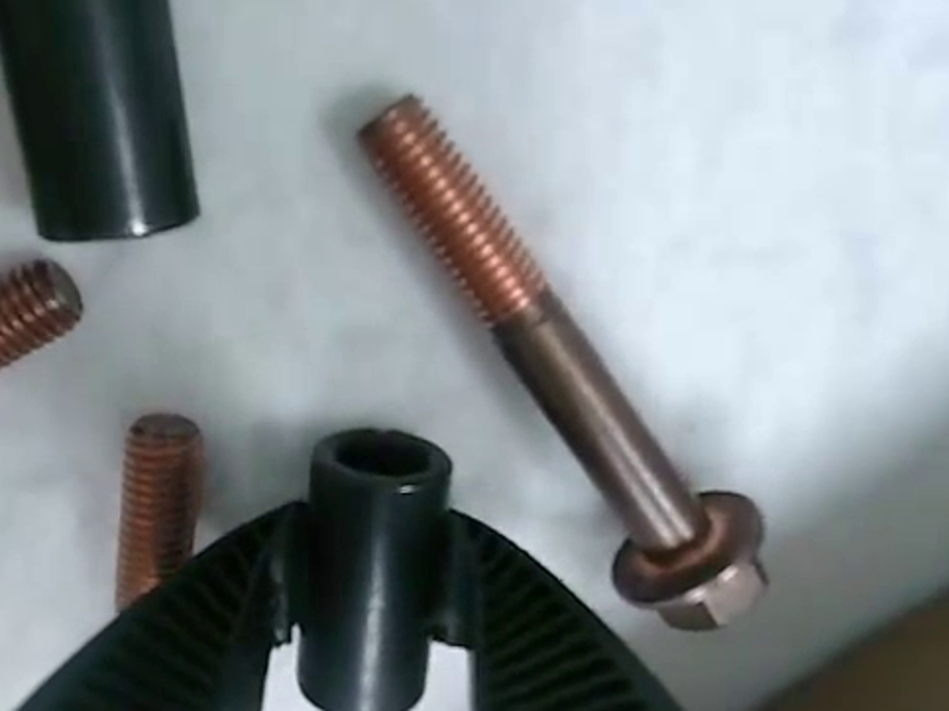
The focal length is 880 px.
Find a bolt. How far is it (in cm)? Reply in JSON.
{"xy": [558, 362], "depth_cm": 9.9}
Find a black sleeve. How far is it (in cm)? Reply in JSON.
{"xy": [378, 607], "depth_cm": 10.5}
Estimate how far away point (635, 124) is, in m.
0.097
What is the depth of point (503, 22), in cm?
9.3
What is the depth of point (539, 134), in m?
0.097
